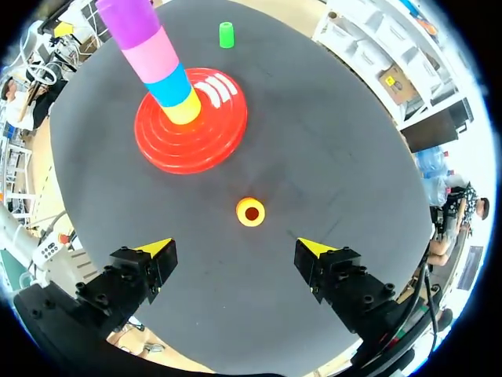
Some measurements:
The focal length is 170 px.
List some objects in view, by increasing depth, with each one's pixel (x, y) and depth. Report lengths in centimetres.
yellow ring: [250, 212]; 16.6 cm
red round plate: [198, 146]; 20.2 cm

